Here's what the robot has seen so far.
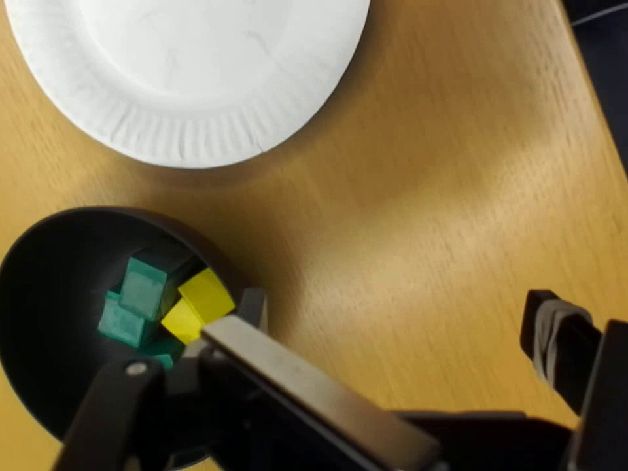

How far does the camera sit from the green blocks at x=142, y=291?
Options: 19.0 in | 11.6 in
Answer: 11.6 in
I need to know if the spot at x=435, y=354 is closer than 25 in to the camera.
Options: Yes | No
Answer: Yes
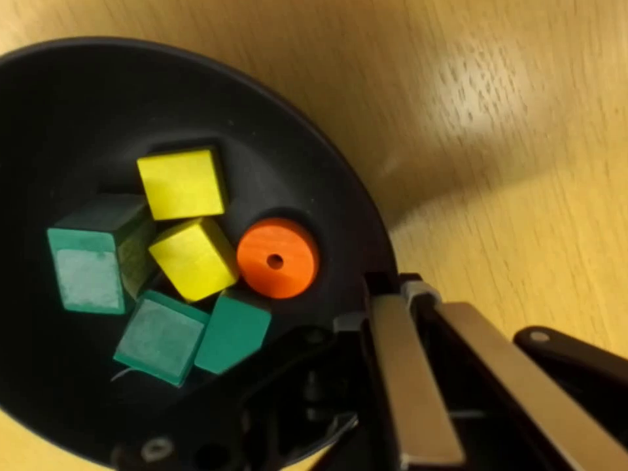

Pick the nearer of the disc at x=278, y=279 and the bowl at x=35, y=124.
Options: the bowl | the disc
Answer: the bowl
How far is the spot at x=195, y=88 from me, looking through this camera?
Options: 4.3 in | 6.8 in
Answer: 6.8 in
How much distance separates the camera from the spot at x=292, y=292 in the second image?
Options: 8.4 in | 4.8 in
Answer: 8.4 in
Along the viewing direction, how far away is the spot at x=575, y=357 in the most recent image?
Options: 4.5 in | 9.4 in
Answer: 4.5 in
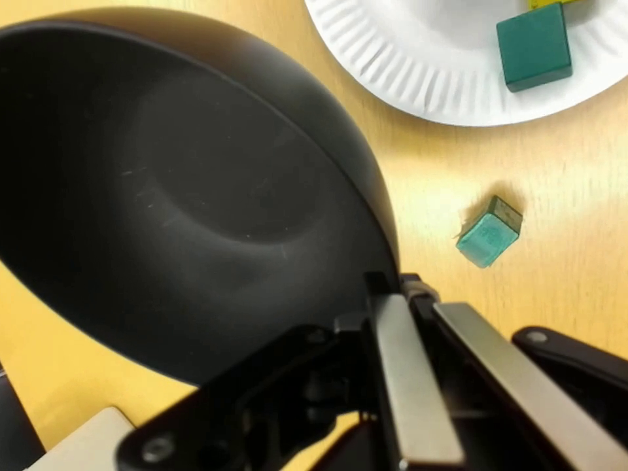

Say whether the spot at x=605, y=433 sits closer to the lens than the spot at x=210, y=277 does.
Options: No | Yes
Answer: Yes
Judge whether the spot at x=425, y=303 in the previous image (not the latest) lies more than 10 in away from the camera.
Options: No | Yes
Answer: No
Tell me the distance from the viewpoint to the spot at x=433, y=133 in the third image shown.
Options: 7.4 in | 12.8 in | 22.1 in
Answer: 12.8 in
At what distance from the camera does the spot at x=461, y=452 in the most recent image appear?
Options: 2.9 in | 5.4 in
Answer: 2.9 in
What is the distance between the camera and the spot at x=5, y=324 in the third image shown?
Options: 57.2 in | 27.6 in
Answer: 27.6 in
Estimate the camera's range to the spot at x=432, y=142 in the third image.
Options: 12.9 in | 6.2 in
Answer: 12.9 in
